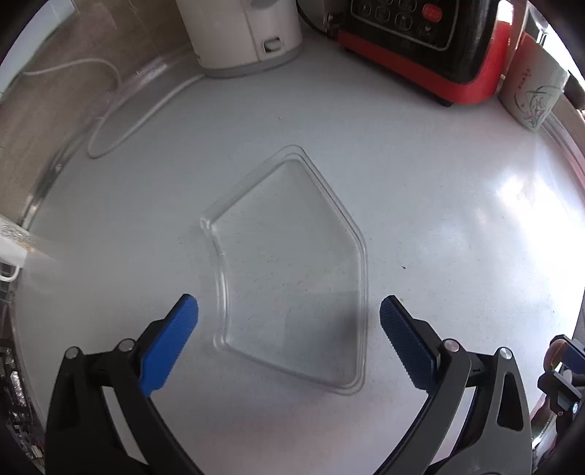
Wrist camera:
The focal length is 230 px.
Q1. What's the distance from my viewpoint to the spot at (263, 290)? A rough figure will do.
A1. The camera is 13 centimeters from the spot at (263, 290).

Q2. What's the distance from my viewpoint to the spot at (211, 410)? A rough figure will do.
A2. The camera is 11 centimeters from the spot at (211, 410).

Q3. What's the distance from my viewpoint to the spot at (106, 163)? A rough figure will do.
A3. The camera is 21 centimeters from the spot at (106, 163).

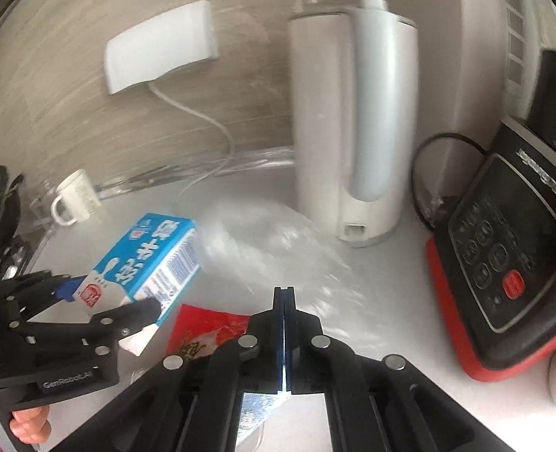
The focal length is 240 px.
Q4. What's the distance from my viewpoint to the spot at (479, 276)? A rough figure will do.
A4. The camera is 14 centimeters from the spot at (479, 276).

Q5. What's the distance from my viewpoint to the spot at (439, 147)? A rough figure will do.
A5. The camera is 22 centimeters from the spot at (439, 147).

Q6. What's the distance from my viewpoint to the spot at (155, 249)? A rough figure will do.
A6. The camera is 15 centimeters from the spot at (155, 249).

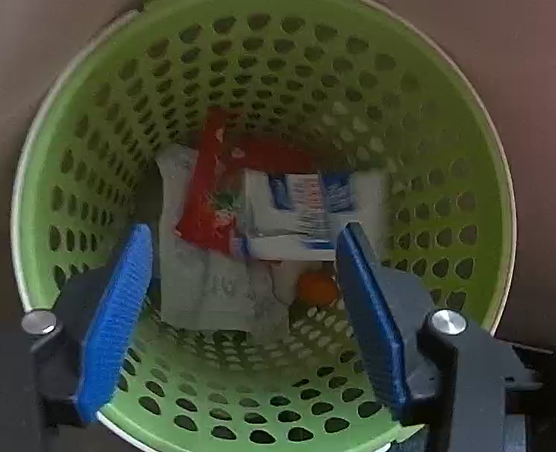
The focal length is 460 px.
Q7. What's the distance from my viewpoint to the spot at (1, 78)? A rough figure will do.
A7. The camera is 15 centimeters from the spot at (1, 78).

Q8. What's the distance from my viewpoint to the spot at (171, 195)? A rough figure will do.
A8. The camera is 38 centimeters from the spot at (171, 195).

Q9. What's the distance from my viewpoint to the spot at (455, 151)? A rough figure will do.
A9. The camera is 27 centimeters from the spot at (455, 151).

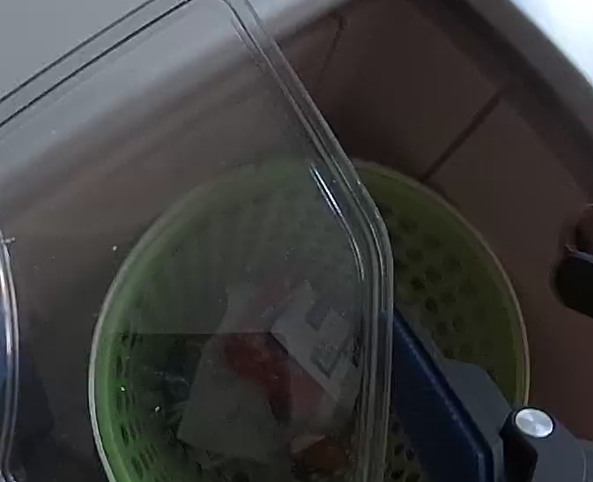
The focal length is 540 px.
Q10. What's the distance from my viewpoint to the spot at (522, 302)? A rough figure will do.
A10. The camera is 35 centimeters from the spot at (522, 302).

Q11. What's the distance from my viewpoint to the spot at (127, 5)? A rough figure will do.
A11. The camera is 17 centimeters from the spot at (127, 5).

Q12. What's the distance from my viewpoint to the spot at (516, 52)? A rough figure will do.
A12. The camera is 24 centimeters from the spot at (516, 52).

